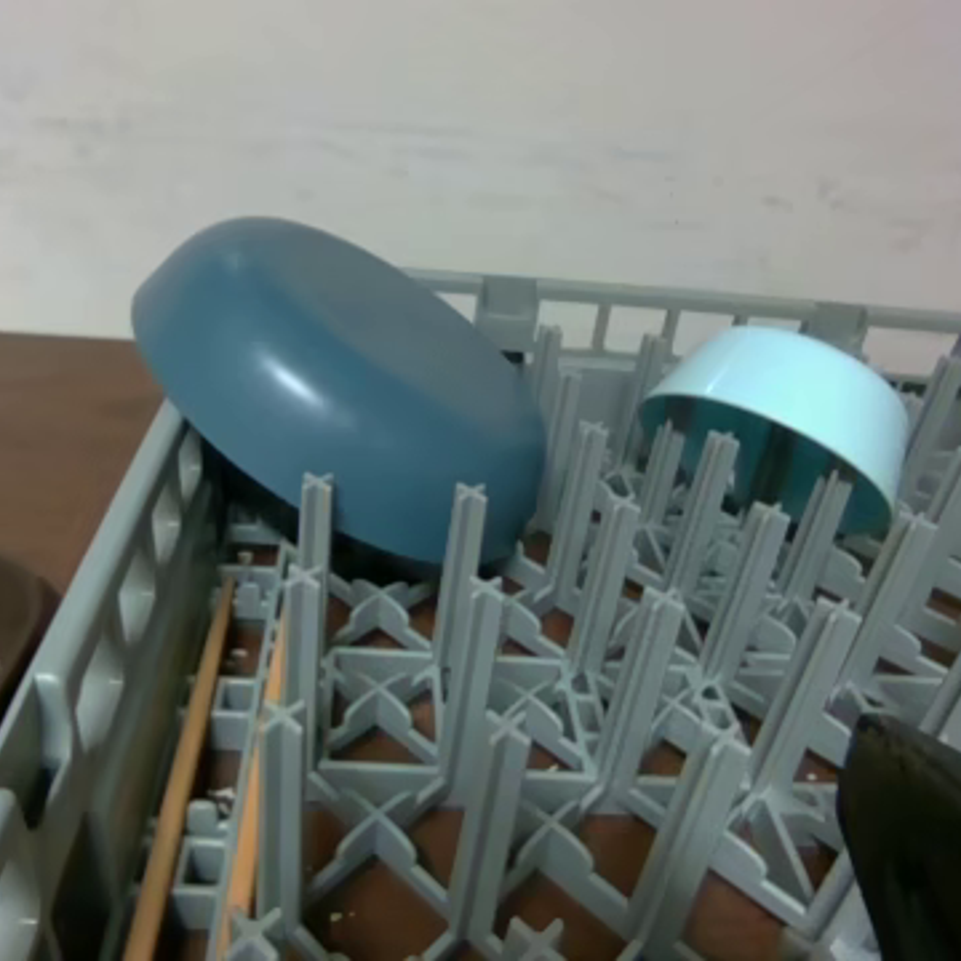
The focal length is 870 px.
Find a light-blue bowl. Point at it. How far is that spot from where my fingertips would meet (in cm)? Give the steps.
Where the fingertips would meet: pixel (398, 794), depth ~ 9.5 cm
Light-blue bowl: pixel (767, 385), depth ~ 35.0 cm
Forward = object depth - fingertip depth = 35.0 - 9.5 = 25.5 cm
Right of the fingertips ~ 14.9 cm
Down from the fingertips ~ -7.1 cm
Total distance = sqrt(forward**2 + right**2 + down**2) = sqrt(25.5**2 + 14.9**2 + (-7.1)**2) = 30.4 cm
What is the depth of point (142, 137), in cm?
54.2
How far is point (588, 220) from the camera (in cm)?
57.2
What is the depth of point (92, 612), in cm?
21.8
